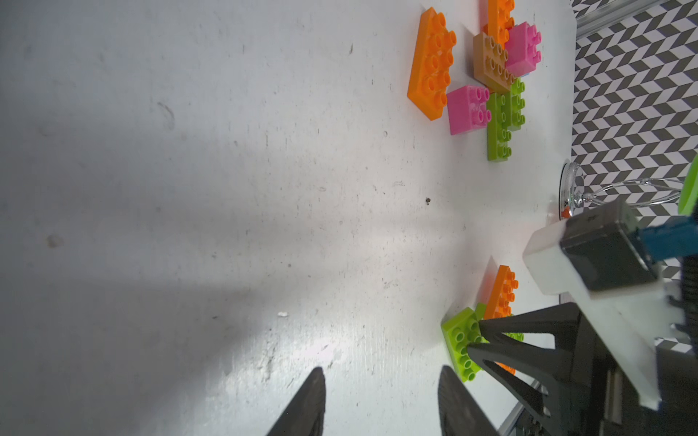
which nearer the surface at <367, 17> or the surface at <506, 104>:
the surface at <367, 17>
depth of the surface at <139, 348>:
8.5 centimeters
the surface at <136, 394> camera distance:
8.5 centimeters
depth reading for the surface at <595, 74>:
59.8 centimeters
the surface at <462, 151> distance from viewpoint:
23.2 centimeters
